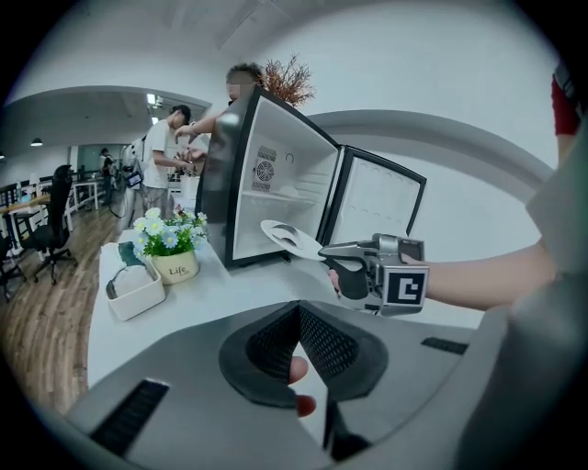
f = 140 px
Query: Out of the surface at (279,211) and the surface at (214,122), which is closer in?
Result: The surface at (214,122) is closer.
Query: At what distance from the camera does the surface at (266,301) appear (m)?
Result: The surface at (266,301) sits about 0.320 meters away.
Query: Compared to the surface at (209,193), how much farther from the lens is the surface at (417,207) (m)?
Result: Close to 0.087 meters.
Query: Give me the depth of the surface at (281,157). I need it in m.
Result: The surface at (281,157) sits about 0.580 meters away.
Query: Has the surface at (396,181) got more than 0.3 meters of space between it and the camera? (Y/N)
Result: Y
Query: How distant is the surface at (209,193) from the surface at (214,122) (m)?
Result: ~0.306 meters
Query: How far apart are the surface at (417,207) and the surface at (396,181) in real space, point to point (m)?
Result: Somewhere around 0.168 meters.
